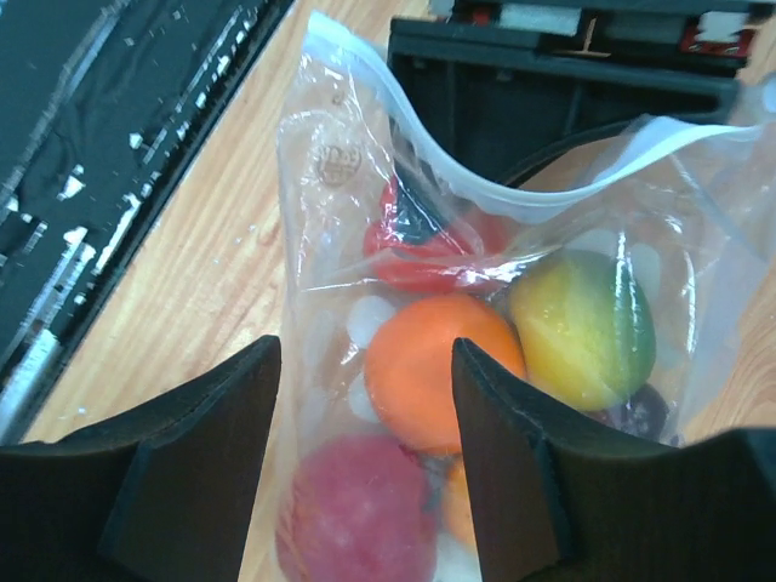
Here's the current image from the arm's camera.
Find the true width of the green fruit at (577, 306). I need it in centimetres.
5.9 centimetres.
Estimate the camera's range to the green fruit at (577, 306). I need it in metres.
0.204 metres.
